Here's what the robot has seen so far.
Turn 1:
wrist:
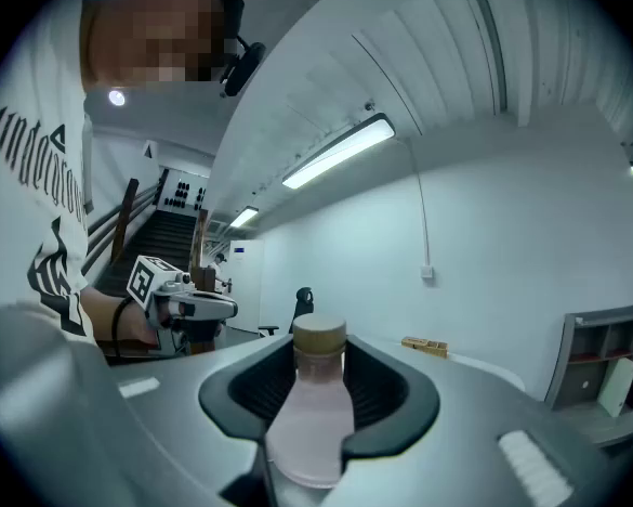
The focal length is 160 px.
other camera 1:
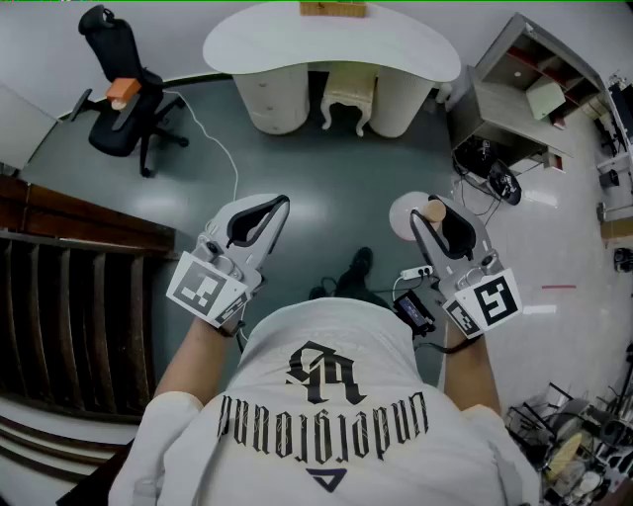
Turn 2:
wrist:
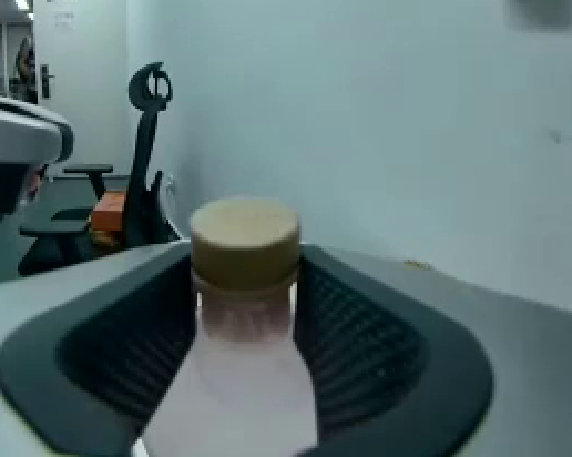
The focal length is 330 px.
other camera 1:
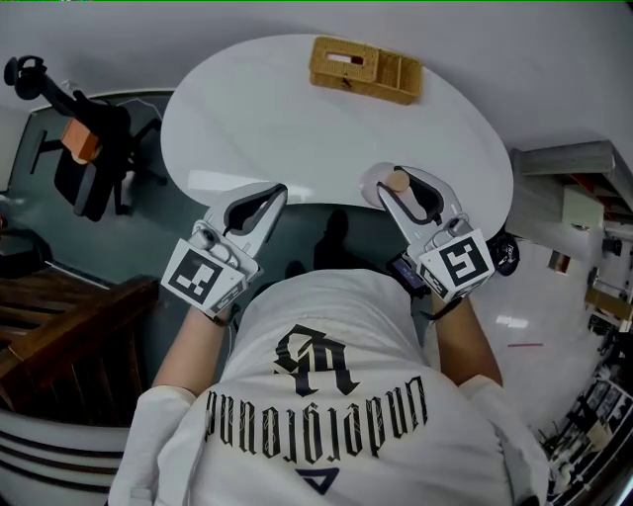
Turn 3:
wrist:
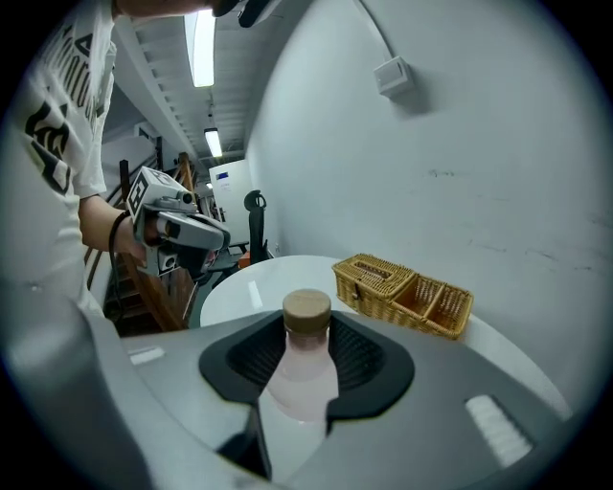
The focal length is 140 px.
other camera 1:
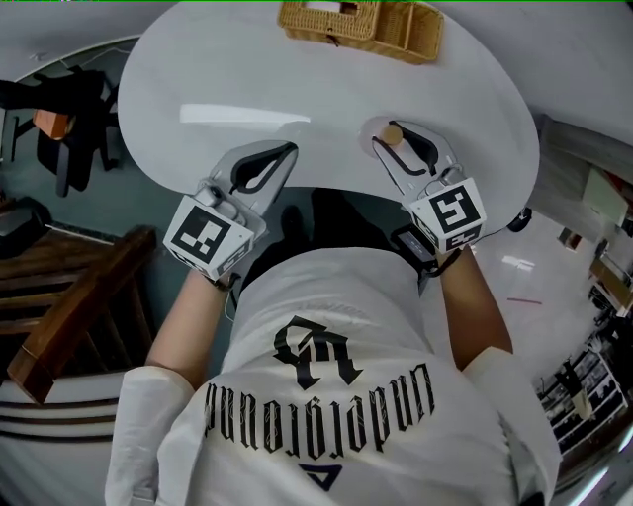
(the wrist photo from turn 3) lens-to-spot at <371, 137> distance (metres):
0.4
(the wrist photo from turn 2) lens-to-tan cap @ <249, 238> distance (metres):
0.1
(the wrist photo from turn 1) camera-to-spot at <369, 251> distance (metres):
1.6
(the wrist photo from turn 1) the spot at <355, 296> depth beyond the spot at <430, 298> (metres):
0.5
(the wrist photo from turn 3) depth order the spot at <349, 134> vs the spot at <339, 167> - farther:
spot at <339, 167>
